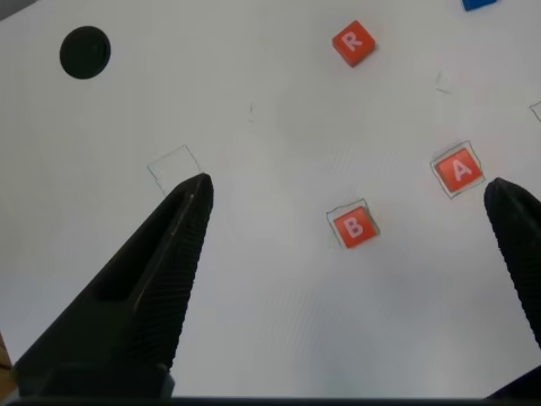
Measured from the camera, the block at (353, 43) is 34.2 cm away.
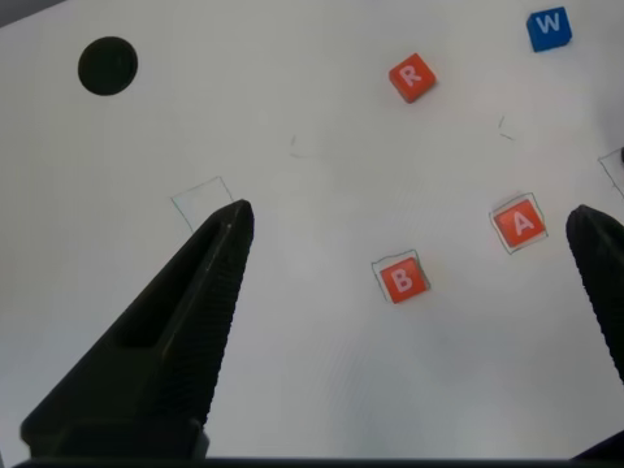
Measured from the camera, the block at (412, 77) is 36.0 cm away.
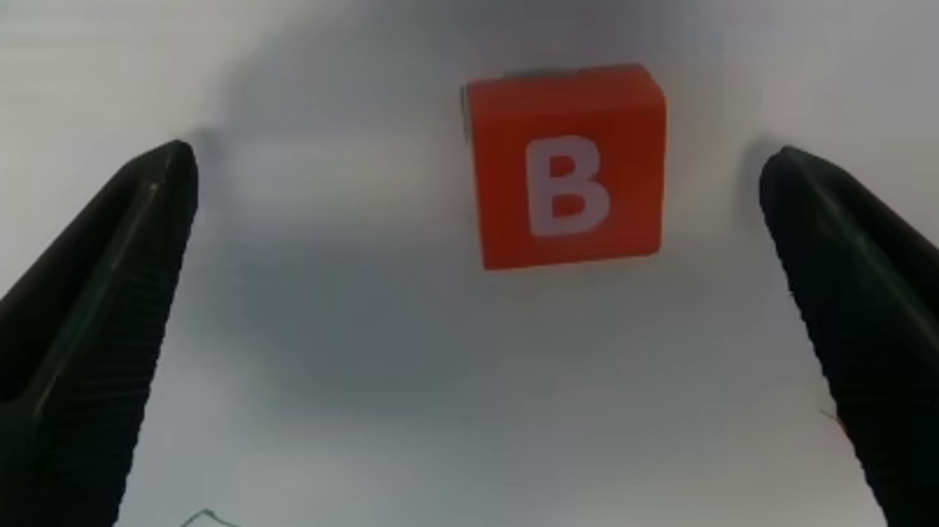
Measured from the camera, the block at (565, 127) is 11.4 cm away.
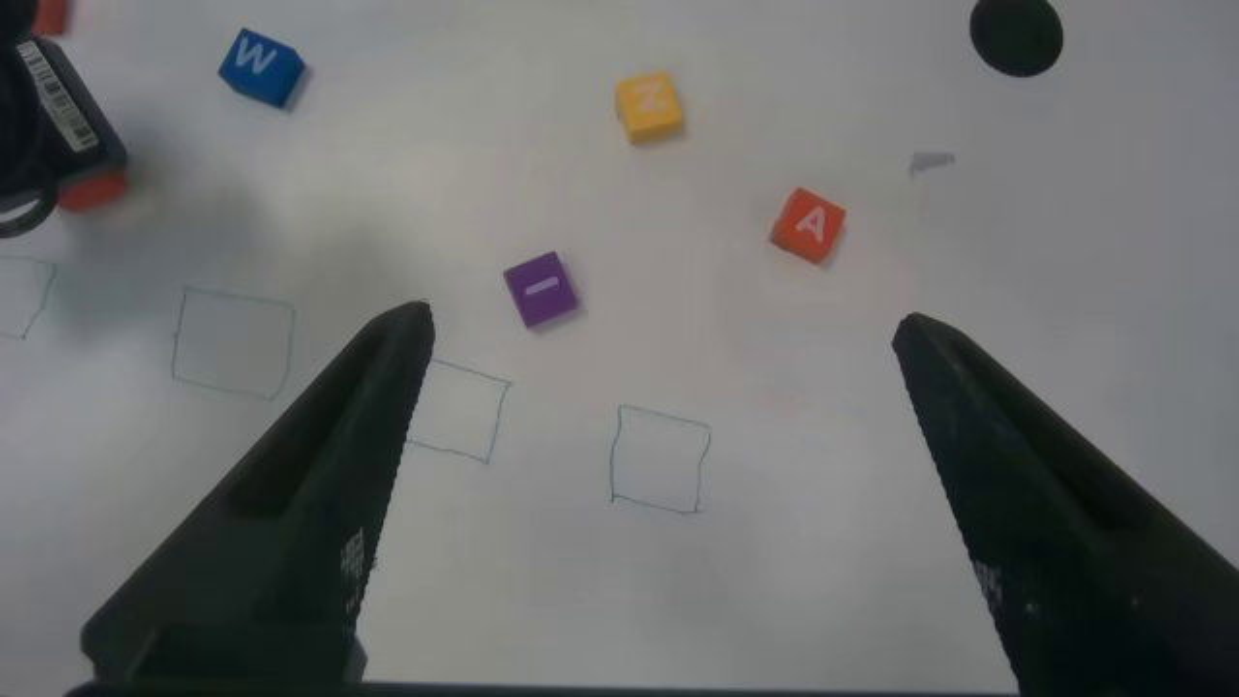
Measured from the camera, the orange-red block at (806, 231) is 33.8 cm away.
